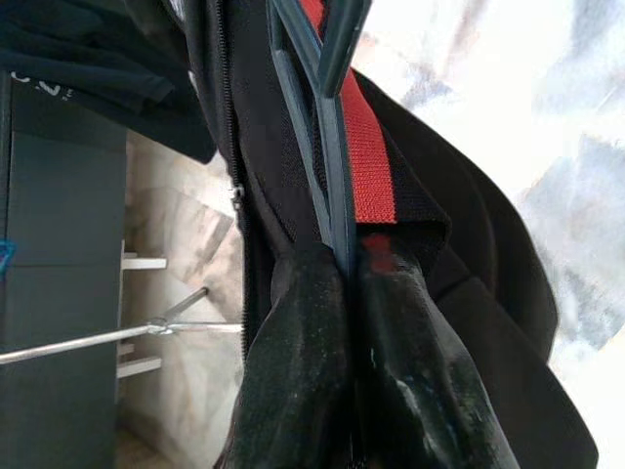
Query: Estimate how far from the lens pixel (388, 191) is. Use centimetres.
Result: 9 centimetres
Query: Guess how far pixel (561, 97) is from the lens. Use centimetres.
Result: 72 centimetres
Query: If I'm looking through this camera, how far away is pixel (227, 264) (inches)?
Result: 51 inches
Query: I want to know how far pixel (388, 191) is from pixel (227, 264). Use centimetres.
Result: 126 centimetres
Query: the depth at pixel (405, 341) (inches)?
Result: 2 inches
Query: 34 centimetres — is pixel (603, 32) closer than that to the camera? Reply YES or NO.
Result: NO
